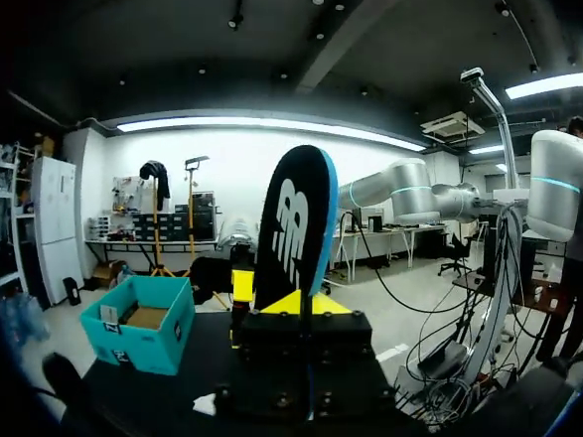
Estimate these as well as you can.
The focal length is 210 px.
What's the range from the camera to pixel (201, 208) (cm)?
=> 282.4
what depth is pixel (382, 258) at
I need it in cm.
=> 407.7
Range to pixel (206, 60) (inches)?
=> 94.1
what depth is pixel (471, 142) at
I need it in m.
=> 3.522
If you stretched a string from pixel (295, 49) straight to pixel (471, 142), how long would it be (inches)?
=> 182.6
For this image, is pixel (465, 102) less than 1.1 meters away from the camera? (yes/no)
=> no
